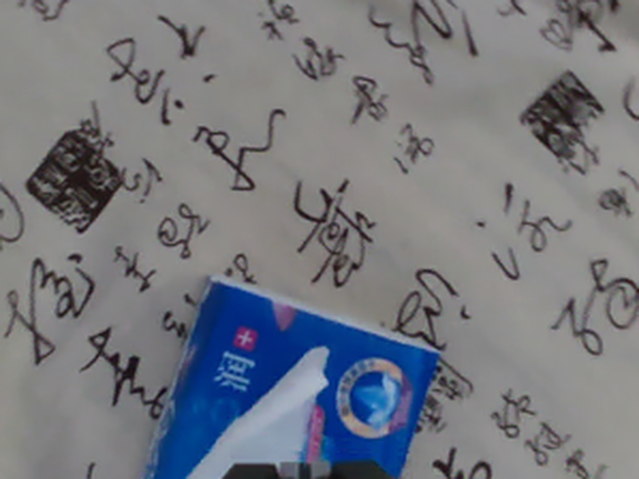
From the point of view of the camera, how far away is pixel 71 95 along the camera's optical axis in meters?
0.385

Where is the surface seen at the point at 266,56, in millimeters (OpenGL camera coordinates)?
(-23, 77, -406)

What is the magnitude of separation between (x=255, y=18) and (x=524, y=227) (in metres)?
0.150

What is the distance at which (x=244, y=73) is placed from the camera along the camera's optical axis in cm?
40.4

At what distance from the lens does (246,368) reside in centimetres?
35.6

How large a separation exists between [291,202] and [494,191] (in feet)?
0.303

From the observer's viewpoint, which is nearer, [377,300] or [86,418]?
[86,418]

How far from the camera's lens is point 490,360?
429 millimetres

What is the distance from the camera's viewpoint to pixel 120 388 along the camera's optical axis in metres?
0.393

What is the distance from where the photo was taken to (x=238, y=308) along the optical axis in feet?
1.179

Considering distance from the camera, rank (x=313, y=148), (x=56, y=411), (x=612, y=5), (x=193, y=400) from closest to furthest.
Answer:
(x=193, y=400), (x=56, y=411), (x=313, y=148), (x=612, y=5)

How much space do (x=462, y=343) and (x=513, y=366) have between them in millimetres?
27

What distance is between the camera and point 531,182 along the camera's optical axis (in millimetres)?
433

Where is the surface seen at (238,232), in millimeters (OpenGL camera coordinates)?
(-34, 3, -404)

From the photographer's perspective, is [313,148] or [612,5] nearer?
[313,148]

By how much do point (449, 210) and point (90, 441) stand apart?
0.592 ft

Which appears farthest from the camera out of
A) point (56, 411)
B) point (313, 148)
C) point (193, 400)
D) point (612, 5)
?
point (612, 5)

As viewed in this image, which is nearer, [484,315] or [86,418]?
[86,418]

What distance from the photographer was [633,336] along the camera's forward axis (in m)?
0.443

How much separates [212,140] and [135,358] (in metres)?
0.095

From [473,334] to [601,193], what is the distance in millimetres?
88

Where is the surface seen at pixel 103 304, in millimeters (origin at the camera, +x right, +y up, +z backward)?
(-87, -26, -390)

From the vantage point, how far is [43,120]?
38.3cm
